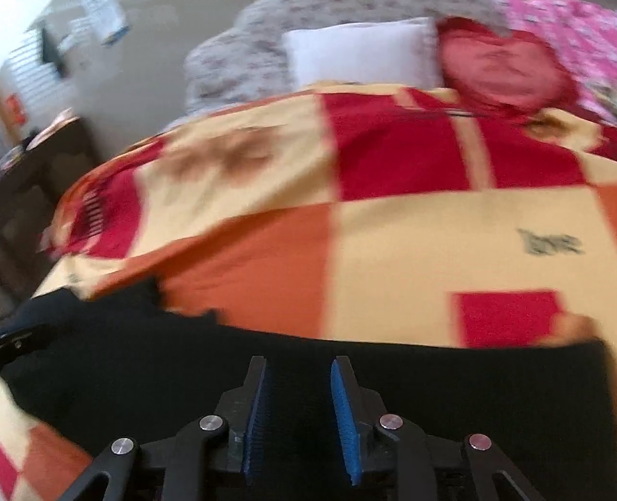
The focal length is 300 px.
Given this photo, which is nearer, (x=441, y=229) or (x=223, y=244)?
(x=441, y=229)

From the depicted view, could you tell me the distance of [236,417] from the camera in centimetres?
7.4

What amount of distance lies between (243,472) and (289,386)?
80mm

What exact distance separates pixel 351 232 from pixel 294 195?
0.064m

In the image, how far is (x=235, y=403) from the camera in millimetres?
82

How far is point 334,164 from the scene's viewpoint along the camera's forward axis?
0.259m

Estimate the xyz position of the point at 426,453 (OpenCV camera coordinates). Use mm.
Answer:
(30, 49, 57)

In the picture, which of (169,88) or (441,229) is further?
(169,88)

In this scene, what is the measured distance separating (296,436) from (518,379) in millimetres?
113

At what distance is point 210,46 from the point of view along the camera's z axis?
0.796 m

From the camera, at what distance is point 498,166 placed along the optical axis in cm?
21.8

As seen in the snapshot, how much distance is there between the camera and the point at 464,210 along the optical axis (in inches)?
8.59

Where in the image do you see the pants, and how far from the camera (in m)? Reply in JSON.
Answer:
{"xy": [460, 407], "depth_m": 0.110}

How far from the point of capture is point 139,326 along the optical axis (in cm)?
17.5

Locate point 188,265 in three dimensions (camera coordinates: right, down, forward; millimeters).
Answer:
(-109, 12, 255)

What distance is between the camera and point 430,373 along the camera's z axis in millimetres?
127

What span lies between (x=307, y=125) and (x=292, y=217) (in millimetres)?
99

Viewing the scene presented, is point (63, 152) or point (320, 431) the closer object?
point (320, 431)
